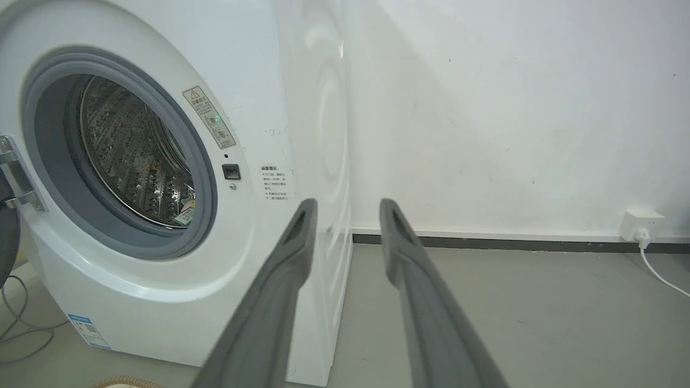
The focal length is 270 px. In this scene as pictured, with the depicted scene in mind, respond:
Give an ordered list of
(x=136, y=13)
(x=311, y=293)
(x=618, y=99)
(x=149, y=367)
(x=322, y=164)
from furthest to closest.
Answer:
(x=618, y=99) → (x=149, y=367) → (x=322, y=164) → (x=311, y=293) → (x=136, y=13)

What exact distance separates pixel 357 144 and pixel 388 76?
0.214 m

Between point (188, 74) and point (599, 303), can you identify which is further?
point (599, 303)

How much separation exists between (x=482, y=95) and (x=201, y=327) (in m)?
0.867

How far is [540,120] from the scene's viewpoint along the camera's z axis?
72.7 centimetres

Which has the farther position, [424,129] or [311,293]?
[424,129]

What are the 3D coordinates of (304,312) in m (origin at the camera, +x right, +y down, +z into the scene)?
(-0.063, 0.197, 0.434)

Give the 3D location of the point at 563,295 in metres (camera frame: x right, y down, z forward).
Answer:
(0.608, 0.285, 0.710)

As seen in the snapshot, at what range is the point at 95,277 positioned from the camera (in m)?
0.492

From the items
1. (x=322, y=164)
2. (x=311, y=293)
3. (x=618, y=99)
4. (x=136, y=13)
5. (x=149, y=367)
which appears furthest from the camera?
(x=618, y=99)

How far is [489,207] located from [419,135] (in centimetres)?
33.2

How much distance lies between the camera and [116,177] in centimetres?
62.5

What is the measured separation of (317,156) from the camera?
42.6 cm

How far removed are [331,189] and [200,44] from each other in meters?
0.331

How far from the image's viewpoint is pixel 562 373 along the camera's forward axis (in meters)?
0.535

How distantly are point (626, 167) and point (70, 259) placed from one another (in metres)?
1.388

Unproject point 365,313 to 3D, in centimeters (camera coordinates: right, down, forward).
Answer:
(6.1, 32.4, 71.0)

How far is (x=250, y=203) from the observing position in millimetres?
377

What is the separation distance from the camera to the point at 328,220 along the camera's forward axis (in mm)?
520

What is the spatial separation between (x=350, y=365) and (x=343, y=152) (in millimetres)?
509

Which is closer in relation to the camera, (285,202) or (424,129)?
(285,202)

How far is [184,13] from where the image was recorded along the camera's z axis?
26.8 centimetres

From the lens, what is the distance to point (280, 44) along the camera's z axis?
0.271 metres
